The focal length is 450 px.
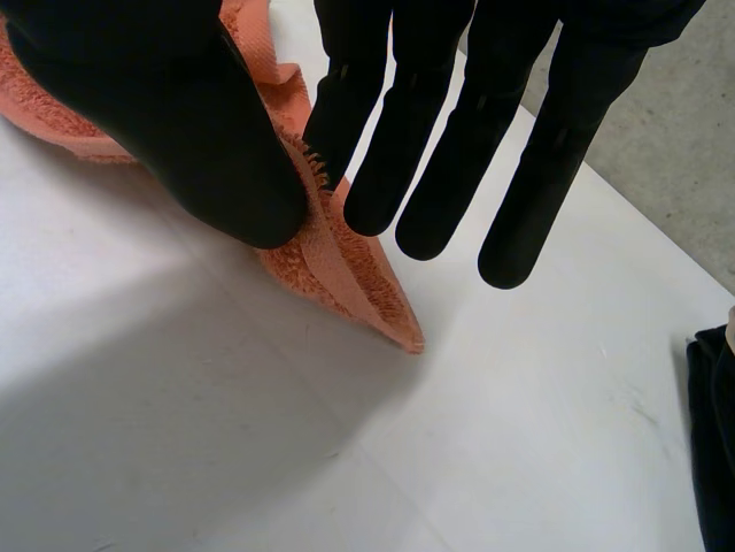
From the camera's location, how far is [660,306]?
1.208ft

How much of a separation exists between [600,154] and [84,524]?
62.2 cm

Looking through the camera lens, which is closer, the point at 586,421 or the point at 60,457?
the point at 60,457

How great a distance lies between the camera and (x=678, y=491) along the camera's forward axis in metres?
0.221

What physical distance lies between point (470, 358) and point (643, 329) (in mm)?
188

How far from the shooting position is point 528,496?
0.578 feet

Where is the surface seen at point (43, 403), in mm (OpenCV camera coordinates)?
(-85, 35, 119)

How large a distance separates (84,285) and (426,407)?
0.127 metres

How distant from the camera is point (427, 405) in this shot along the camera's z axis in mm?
177

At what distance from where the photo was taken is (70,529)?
0.356 feet

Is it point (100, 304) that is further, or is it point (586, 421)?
point (586, 421)

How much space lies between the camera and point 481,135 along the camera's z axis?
12.7 cm

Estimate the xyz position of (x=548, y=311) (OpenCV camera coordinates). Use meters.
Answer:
(0.108, 0.023, 0.263)

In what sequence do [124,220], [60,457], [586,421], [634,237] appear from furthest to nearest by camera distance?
[634,237] → [586,421] → [124,220] → [60,457]

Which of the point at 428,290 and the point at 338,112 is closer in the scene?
the point at 338,112

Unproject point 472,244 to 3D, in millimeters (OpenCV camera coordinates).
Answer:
(65, -17, 269)

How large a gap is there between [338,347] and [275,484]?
0.053 metres

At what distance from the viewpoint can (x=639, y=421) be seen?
0.241 m

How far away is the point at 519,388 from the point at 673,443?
4.32 inches

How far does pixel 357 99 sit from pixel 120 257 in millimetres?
93

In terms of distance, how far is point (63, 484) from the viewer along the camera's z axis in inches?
4.40

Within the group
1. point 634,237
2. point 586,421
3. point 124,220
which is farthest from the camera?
point 634,237

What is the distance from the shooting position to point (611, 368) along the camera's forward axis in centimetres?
26.0
